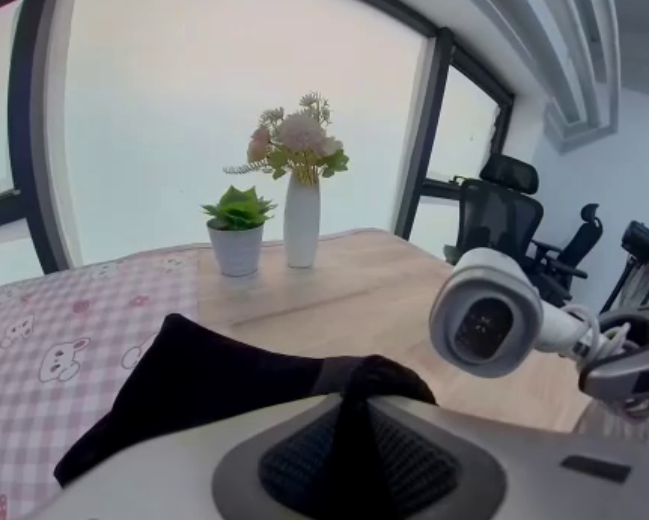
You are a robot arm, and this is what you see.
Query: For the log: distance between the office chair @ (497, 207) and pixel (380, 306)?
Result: About 115.9 cm
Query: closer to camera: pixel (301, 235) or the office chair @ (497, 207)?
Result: Pixel (301, 235)
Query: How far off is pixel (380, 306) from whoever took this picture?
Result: About 39.3 cm
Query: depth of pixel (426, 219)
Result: About 145.2 cm
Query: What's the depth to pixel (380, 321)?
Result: About 35.4 cm
